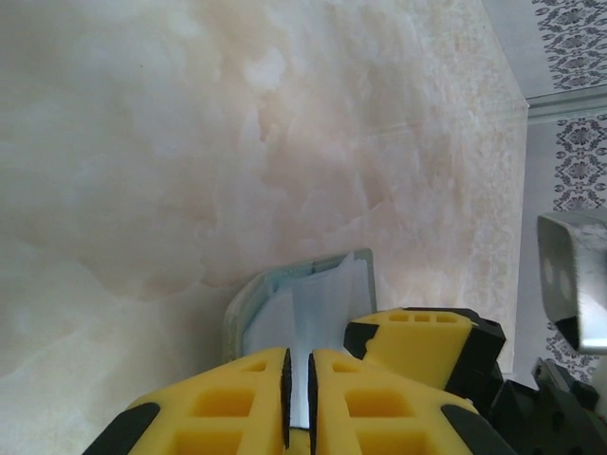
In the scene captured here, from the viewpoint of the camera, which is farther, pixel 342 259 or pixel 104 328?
pixel 342 259

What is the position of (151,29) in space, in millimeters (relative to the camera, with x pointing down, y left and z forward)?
(-65, 47, 119)

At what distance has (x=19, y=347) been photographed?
0.095 m

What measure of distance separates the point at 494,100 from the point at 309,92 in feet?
1.226

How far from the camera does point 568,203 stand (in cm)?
63.5

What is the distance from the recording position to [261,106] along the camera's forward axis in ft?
0.513

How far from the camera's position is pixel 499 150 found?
1.574ft

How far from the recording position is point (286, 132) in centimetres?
16.9

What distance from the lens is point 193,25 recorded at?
0.427 feet

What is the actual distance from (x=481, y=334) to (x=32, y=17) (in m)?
0.202

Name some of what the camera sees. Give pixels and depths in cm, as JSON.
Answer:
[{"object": "card holder", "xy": [308, 289], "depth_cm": 17.8}]

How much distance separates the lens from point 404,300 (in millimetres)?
271

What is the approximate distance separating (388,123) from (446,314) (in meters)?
0.125

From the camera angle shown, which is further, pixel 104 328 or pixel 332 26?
pixel 332 26

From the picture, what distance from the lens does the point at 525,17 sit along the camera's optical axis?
1.504 feet

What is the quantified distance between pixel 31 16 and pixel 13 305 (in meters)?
0.074

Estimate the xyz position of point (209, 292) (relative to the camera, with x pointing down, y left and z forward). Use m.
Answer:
(0.023, 0.033, 0.139)
